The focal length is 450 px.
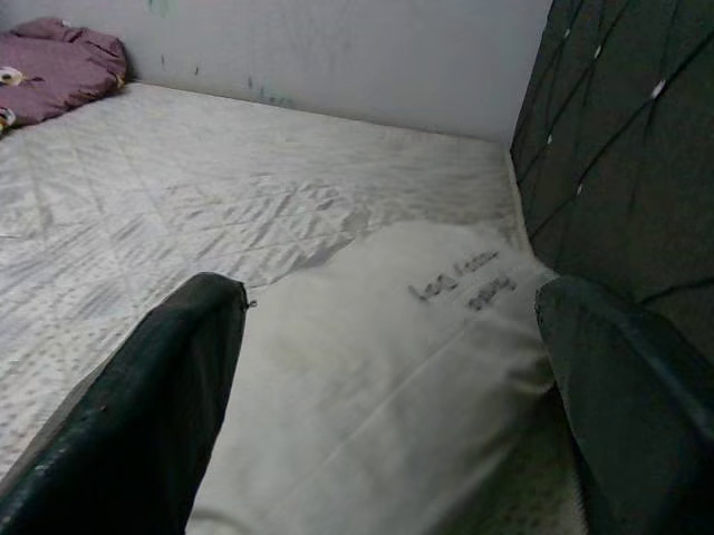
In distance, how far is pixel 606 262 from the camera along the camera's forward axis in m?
0.527

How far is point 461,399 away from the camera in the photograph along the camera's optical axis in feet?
1.225

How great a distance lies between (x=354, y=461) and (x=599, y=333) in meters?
0.271

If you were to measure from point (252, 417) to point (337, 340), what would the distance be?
0.094m

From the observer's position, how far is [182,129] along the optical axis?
3.841ft

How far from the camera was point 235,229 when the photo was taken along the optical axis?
32.06 inches

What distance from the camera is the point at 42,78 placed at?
1.280 m

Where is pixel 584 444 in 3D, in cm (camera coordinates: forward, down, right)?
(8.6, 3.4, 4.3)

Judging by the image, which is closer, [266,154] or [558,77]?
[558,77]

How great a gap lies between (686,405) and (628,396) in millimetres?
11

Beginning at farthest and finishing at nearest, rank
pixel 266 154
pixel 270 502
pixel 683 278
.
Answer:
pixel 266 154 → pixel 683 278 → pixel 270 502

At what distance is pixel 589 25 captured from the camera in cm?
75.9

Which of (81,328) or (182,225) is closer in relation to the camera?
(81,328)

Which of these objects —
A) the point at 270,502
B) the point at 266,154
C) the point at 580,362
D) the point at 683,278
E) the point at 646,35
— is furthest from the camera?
the point at 266,154

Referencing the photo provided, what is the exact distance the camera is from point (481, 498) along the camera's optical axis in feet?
1.132

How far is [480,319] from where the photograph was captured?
1.442 feet

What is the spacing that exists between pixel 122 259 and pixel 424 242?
47.7cm

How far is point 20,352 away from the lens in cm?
55.0

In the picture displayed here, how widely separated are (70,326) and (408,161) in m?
0.805

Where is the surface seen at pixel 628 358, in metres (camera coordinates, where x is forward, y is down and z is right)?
(0.071, 0.015, 0.043)

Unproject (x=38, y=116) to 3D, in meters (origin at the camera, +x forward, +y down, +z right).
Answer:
(1.132, -0.365, -0.782)

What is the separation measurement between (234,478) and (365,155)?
930mm

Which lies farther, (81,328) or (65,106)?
(65,106)
